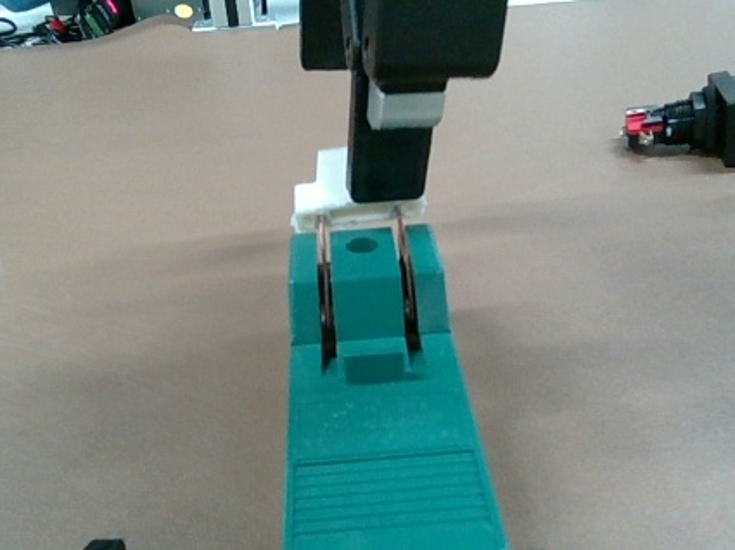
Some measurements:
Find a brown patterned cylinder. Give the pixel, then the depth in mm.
I don't see the brown patterned cylinder anywhere in the frame.
am i right that the surface at (618,206) is further from camera than the surface at (310,127)
Reply YES or NO.
NO
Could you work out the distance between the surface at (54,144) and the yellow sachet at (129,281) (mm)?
I'd need a view that shows the yellow sachet, and this one doesn't.
Identify the one closer to the camera: the surface at (194,215) or the surface at (339,165).
the surface at (339,165)
